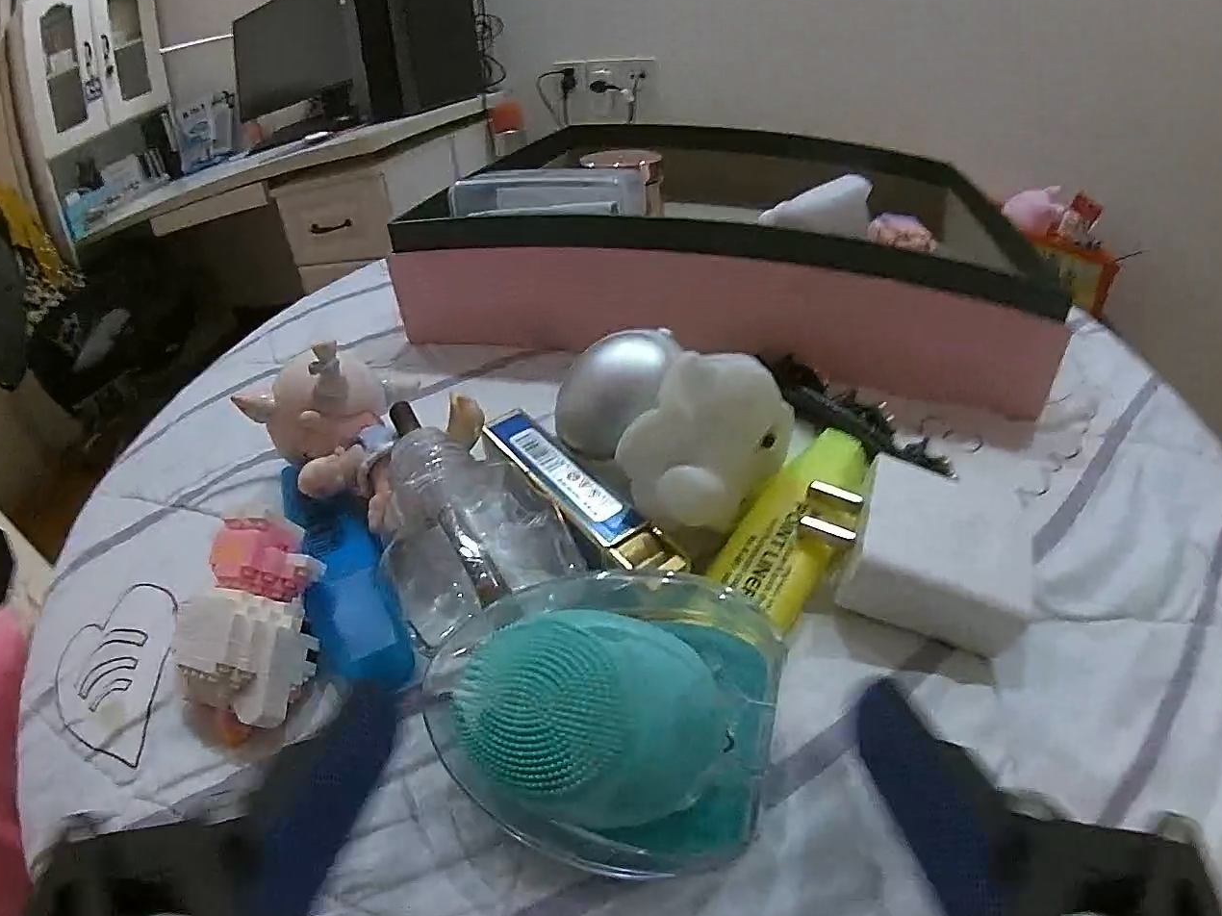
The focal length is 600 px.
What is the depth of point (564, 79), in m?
1.115
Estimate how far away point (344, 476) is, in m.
0.156
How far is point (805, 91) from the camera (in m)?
0.999
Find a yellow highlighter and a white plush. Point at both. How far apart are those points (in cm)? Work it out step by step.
Yellow highlighter: at (776, 563), depth ≈ 14.3 cm
White plush: at (695, 455), depth ≈ 14.2 cm
Gap in the image plane ≈ 3.3 cm
Depth gap = 14.3 - 14.2 = 0.1 cm
Total distance = √(gap in the image plane² + depth gap²) = √(3.3² + 0.1²) = 3.3 cm
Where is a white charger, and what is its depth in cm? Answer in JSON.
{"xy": [941, 563], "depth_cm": 12.6}
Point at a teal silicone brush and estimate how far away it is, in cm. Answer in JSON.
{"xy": [594, 715], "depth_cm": 9.5}
